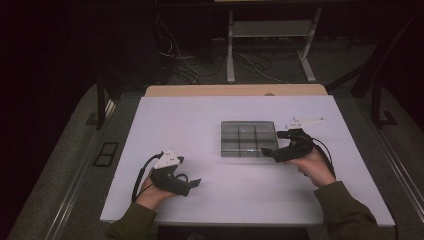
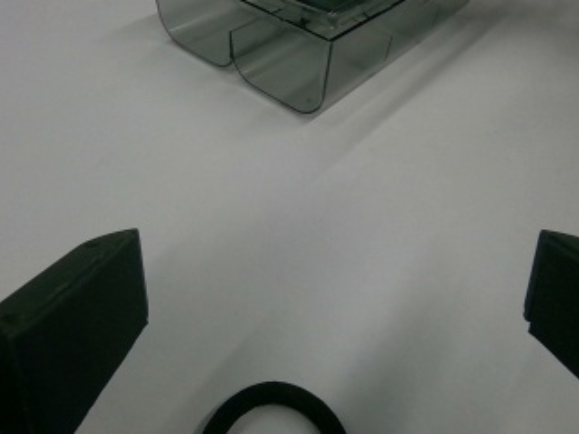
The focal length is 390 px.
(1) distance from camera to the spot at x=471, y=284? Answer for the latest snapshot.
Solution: 0.151 metres
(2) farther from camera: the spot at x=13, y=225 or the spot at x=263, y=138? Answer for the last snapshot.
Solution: the spot at x=263, y=138
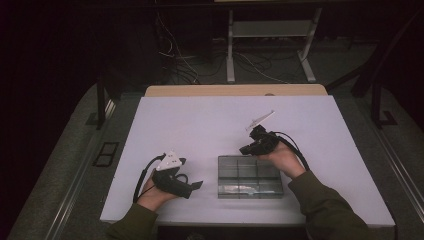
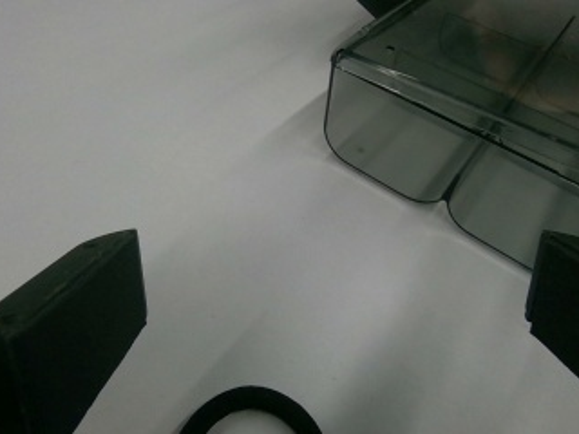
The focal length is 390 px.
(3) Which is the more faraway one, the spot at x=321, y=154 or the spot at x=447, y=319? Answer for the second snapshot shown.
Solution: the spot at x=321, y=154
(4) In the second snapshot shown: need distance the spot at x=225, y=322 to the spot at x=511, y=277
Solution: 0.113 metres
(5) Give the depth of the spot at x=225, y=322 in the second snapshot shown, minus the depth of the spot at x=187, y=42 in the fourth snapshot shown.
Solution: -0.106 metres
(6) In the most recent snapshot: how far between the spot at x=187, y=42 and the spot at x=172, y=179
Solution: 0.116 metres
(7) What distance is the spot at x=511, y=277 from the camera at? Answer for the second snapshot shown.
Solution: 0.154 metres
